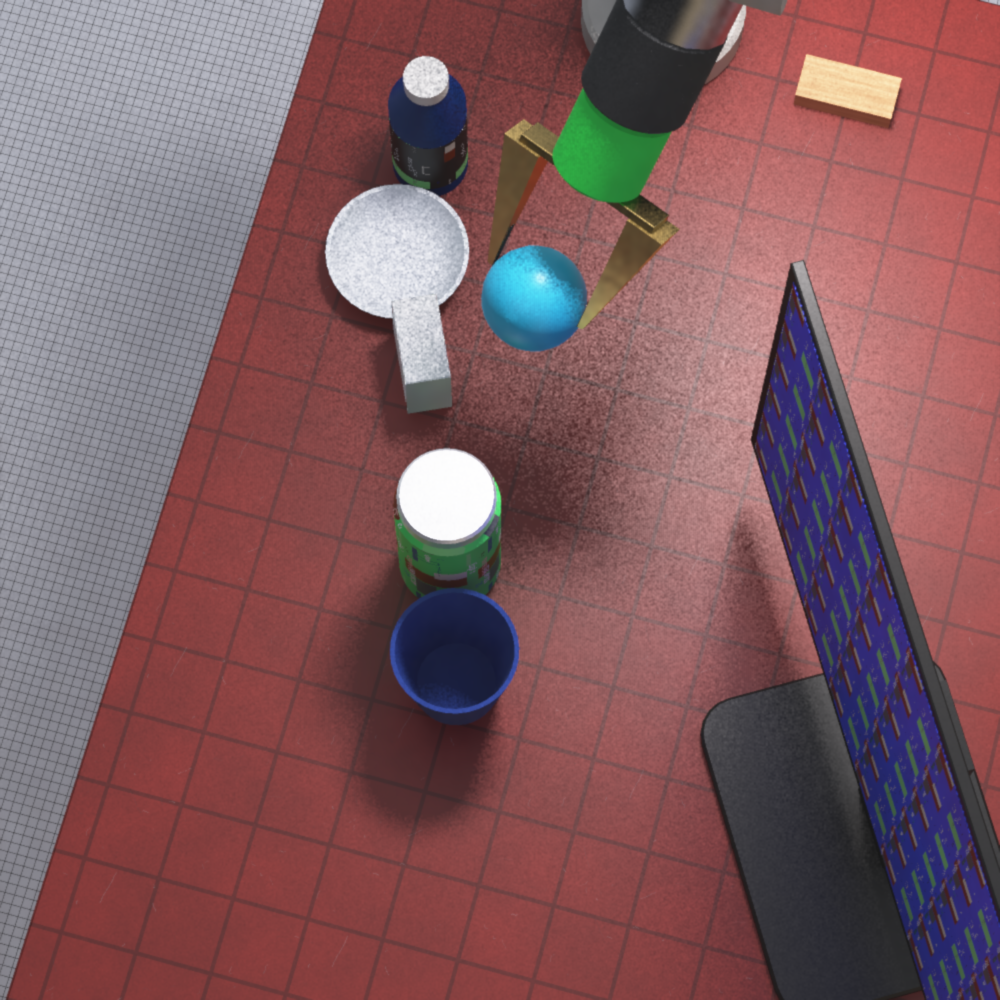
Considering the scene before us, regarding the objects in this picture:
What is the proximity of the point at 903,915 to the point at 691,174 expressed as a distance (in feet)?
1.849

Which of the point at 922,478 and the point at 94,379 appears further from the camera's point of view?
the point at 94,379

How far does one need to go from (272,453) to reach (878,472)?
0.415 m

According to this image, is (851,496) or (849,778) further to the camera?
(849,778)

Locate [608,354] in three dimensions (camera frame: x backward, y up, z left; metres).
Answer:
(-2.290, 0.101, -0.075)

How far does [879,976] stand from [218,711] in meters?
0.471

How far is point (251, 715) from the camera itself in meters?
2.215

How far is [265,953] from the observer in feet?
7.111

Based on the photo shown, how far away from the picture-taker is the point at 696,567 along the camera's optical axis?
7.365ft

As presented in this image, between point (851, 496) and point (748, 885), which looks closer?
point (851, 496)

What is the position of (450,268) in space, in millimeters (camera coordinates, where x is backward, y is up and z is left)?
(-2298, 161, 34)

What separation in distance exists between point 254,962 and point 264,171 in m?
1.210

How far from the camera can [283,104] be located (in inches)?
126.89

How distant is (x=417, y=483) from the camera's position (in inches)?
82.81

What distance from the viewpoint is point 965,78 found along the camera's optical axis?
2.352 metres

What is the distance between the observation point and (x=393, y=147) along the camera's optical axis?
228.0 centimetres

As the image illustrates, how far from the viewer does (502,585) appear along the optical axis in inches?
88.24

